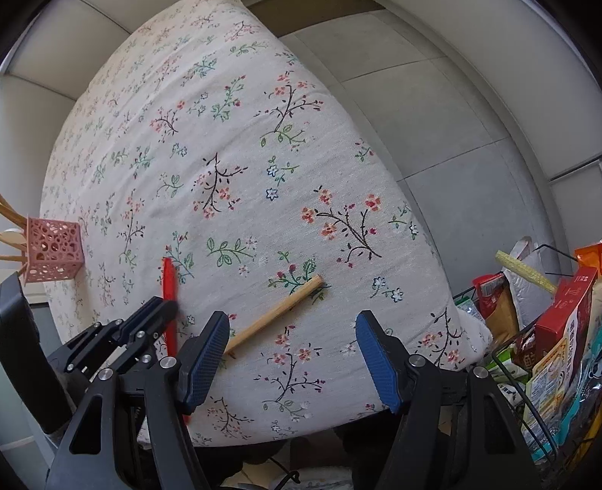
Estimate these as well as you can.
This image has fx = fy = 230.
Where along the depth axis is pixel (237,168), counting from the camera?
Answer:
7.0 inches
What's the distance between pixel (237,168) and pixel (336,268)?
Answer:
4.3 inches
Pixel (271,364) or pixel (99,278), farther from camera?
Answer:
pixel (99,278)
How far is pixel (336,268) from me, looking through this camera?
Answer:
6.2 inches
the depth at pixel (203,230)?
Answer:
7.1 inches
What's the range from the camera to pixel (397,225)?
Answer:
5.8 inches
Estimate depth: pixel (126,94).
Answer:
9.3 inches
